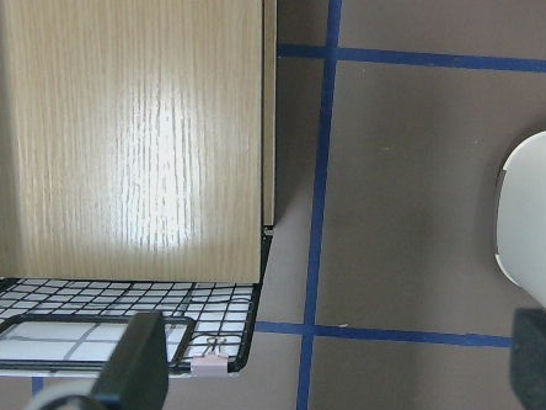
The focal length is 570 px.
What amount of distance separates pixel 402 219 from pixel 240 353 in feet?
0.675

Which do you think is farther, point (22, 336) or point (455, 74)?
point (455, 74)

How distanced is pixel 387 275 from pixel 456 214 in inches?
3.02

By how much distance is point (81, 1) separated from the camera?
39.7 cm

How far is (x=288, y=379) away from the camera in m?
0.498

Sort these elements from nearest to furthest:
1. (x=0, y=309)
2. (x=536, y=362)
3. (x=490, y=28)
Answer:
(x=536, y=362) < (x=0, y=309) < (x=490, y=28)

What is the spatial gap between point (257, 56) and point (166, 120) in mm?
86

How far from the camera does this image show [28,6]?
1.293ft

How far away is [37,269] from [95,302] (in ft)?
0.202

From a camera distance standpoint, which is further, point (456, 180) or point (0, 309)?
point (456, 180)

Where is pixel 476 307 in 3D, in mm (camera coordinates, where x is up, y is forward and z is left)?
(-87, 482, -173)

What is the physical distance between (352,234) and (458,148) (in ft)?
0.369

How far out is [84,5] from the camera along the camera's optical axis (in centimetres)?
39.7

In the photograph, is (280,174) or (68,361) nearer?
(68,361)

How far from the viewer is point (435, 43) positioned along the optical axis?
452 mm

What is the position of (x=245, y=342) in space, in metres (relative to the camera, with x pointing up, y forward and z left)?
(-0.083, 0.346, 0.017)

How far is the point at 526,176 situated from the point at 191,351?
0.279 m

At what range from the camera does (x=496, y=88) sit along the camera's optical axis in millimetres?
455

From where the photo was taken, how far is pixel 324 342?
492 mm

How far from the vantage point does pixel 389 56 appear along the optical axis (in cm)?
45.5

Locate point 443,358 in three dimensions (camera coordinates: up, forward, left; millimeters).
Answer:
(-132, 490, -147)

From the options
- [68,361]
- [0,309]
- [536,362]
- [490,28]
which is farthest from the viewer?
[490,28]

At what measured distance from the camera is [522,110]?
1.497 feet
